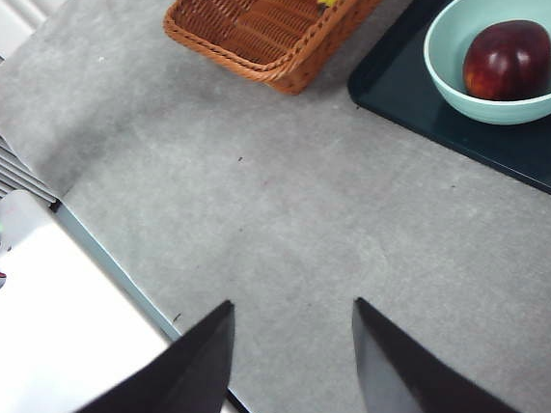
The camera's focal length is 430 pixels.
(1) Operator question: how far should I jog the arm left/right and up/down to center on the plum in millimeters? Roughly is fine.
Solution: right by 149 millimetres, then up by 60 millimetres
(2) How much more must the gripper move forward for its fingers to be level with the plum in millimeters? Roughly is fine.
Solution: 214 millimetres
